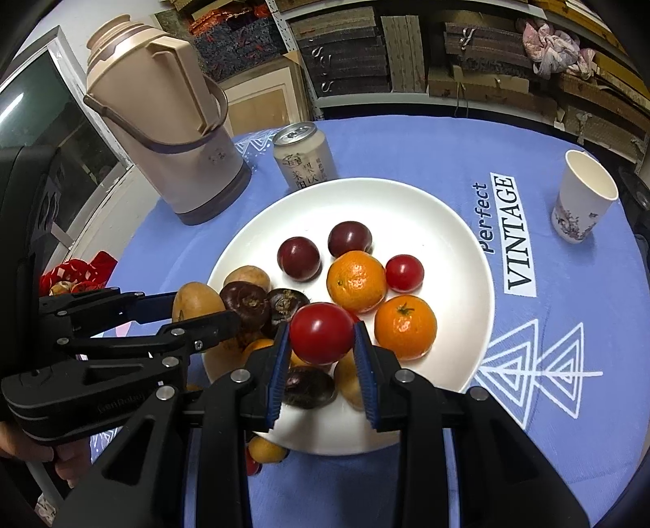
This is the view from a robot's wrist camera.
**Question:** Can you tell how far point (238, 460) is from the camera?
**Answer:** 4.3cm

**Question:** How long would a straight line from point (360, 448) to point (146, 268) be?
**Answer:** 41.4cm

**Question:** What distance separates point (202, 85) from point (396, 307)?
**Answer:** 33.1cm

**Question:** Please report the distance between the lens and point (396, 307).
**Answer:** 15.8cm

